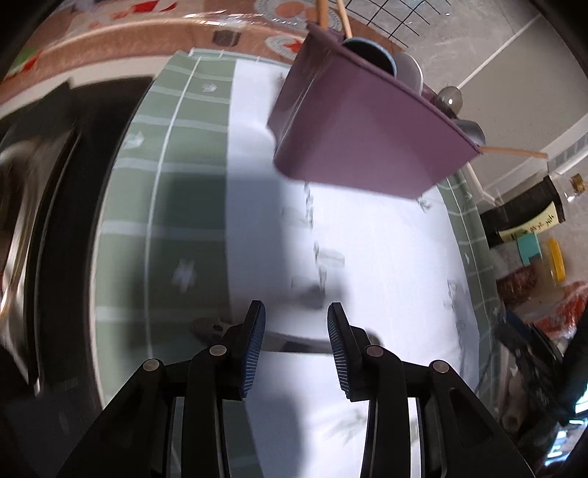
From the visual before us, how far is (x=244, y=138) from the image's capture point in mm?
167

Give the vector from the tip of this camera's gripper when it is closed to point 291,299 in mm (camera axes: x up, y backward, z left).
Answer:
(3, -8, 2)

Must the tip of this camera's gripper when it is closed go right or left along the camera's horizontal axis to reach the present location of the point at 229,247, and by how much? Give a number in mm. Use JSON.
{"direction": "left", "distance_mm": 39}

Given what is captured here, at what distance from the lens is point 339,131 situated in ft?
0.403

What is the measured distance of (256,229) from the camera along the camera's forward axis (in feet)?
0.475

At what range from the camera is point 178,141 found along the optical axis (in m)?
0.139

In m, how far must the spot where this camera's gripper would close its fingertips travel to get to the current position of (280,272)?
0.025

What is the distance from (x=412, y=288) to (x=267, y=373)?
147mm

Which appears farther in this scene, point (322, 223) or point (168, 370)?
point (322, 223)

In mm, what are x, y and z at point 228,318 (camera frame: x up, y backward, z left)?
(-39, -119, 37)

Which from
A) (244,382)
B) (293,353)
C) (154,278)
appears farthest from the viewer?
(293,353)

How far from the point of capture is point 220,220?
0.136 metres

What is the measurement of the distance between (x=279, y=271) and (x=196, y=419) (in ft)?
0.343

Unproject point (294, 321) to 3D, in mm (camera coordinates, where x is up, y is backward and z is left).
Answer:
(-45, -135, 1)

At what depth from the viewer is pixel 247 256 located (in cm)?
13.6

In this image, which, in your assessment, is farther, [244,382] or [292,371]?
[292,371]

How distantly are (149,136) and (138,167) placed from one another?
31 mm

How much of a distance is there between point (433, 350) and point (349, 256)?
0.435 feet

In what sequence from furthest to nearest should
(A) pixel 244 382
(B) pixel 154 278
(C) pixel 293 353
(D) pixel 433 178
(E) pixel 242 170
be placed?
(D) pixel 433 178 → (E) pixel 242 170 → (C) pixel 293 353 → (B) pixel 154 278 → (A) pixel 244 382

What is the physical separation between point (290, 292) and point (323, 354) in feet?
0.153

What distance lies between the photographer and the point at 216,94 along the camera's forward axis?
6.86 inches

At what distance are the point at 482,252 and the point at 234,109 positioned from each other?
38.3cm

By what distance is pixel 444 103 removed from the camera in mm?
164

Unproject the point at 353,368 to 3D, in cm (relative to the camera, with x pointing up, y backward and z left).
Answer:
(-4.3, -7.1, -2.1)

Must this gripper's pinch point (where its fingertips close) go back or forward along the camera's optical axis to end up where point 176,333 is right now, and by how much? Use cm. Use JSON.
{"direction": "back", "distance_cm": 2.9}

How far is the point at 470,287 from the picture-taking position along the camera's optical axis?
0.243 meters
